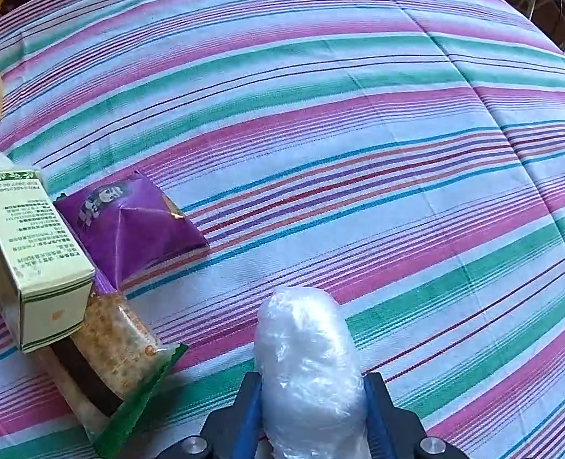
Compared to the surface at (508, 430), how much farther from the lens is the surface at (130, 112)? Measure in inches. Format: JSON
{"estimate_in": 2.5}
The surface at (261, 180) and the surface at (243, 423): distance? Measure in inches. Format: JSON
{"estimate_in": 4.5}
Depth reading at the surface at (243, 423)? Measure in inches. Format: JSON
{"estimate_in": 3.2}
